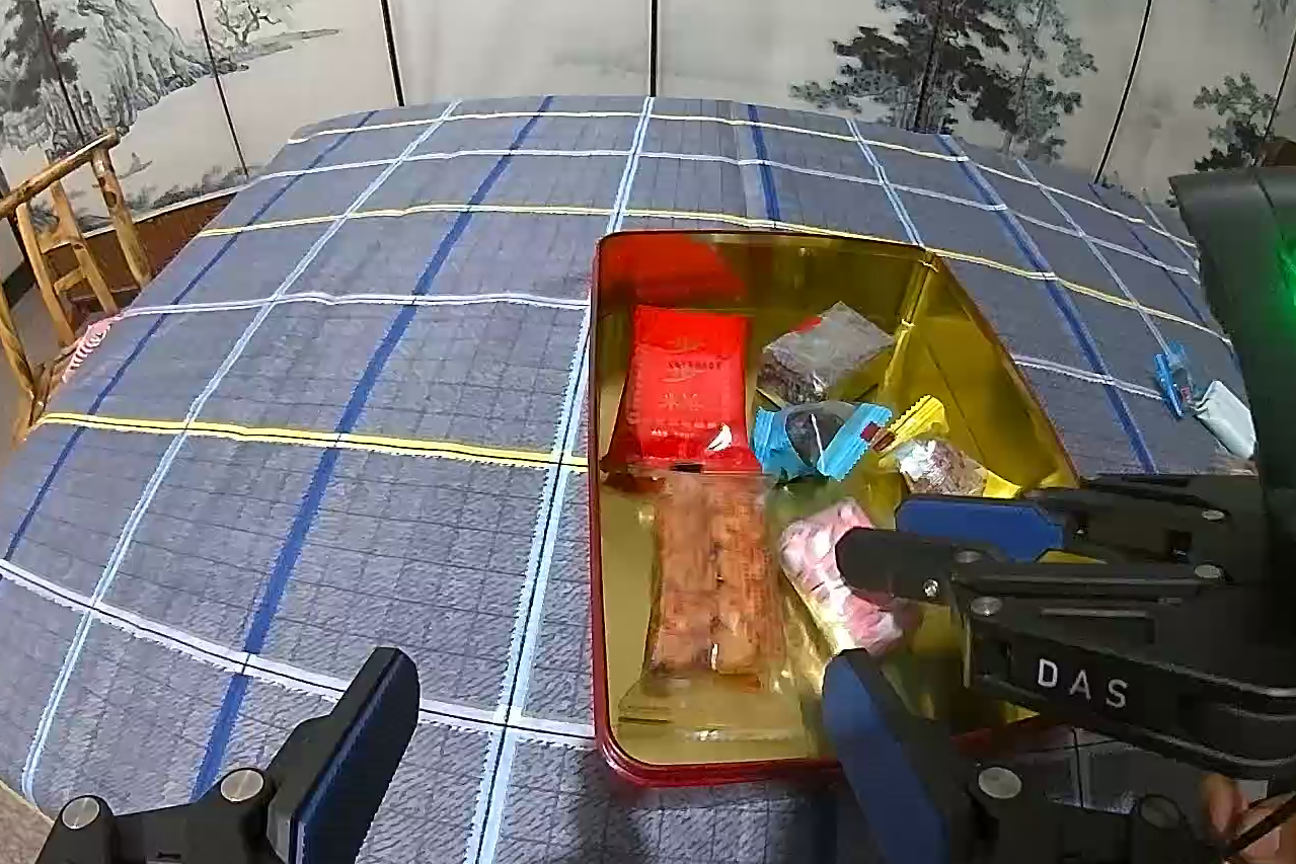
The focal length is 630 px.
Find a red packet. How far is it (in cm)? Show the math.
Pixel: (690, 396)
Endpoints: (626, 385), (746, 396)
Span in the image = sqrt((746 - 626)**2 + (396 - 385)**2) = 121 px
Actual span ~ 5.0 cm
Depth = focal length * actual span / span in the image = 630 * 5.0 / 121 = 26.0 cm
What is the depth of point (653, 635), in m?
0.191
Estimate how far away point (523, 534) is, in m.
0.233
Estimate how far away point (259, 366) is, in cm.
29.9
